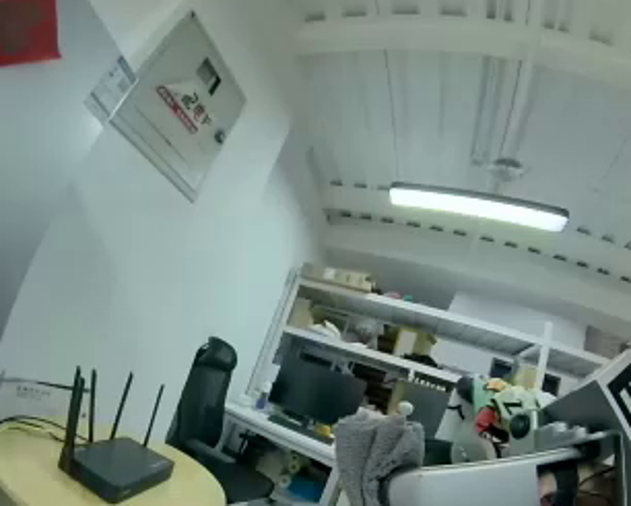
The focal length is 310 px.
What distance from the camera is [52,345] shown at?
2.307ft

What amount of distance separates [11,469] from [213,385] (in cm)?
134.5

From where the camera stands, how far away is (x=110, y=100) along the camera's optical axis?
82.8 centimetres

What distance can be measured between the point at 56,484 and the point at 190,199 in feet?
3.545

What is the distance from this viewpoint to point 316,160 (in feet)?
9.533

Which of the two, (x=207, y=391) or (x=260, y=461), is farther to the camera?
(x=260, y=461)

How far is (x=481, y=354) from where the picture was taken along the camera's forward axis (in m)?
2.482

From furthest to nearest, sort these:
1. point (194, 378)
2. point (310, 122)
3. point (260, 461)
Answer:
point (310, 122) → point (260, 461) → point (194, 378)

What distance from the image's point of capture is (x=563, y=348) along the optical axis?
194.1 centimetres

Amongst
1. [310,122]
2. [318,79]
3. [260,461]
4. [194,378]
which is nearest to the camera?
[194,378]

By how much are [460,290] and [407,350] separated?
1037 mm

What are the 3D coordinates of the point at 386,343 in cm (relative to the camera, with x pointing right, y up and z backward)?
(63.6, -76.8, -262.5)

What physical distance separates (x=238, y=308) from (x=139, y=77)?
5.095ft

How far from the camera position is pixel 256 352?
2.458m

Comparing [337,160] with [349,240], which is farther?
[349,240]

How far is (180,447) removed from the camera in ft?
4.097

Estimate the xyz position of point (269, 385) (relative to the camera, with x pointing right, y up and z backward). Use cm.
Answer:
(-33.8, -97.0, -213.8)

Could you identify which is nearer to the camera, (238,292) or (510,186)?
(238,292)

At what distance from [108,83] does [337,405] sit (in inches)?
83.12

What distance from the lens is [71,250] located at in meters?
0.771

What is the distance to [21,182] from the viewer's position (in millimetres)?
390

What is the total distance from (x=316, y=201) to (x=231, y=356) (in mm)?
1870

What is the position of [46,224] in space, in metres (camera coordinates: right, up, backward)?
(-0.466, 0.082, -0.450)
